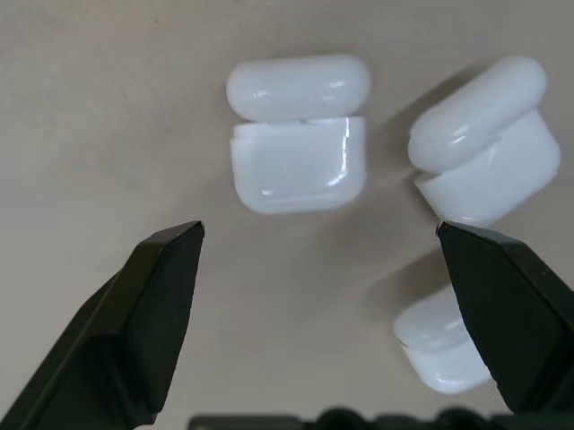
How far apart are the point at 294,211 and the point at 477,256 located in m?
0.056

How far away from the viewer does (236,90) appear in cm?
10.4

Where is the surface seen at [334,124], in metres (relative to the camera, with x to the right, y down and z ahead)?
(0.015, -0.029, 0.109)

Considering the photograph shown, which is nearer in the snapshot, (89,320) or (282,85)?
(89,320)

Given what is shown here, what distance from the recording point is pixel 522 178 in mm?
110

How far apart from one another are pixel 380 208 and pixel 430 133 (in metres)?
0.032

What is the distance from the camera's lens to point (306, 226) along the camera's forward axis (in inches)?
4.97

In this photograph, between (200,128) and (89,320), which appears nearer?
(89,320)

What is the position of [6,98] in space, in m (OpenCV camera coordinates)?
(-0.097, -0.041, 0.121)

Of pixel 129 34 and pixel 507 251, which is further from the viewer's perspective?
pixel 129 34

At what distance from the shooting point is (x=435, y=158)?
10.7 cm

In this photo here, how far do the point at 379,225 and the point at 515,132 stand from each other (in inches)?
2.01

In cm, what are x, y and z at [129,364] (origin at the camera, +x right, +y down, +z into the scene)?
(-2.8, 2.6, 6.2)

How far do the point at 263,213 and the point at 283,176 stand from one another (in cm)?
1.7

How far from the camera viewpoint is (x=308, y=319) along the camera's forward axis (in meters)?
0.131

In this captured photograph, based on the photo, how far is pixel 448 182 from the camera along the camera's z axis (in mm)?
110

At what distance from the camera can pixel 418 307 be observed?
125mm

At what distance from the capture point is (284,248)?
12.6 cm

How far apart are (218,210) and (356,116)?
2.20 inches

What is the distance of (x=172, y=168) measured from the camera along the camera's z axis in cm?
12.4
